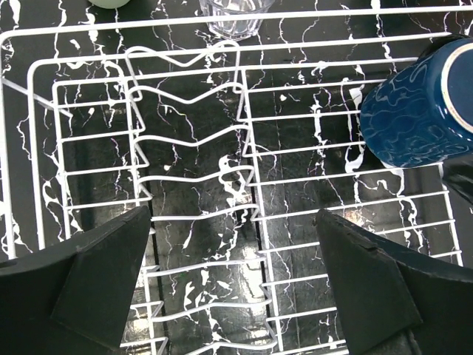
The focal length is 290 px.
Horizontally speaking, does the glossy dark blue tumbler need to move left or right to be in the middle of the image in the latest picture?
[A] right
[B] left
B

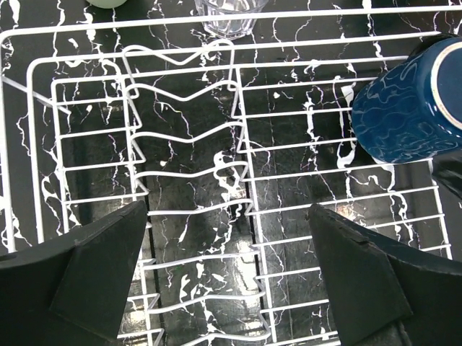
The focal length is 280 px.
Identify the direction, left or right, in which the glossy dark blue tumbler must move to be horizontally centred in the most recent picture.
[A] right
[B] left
B

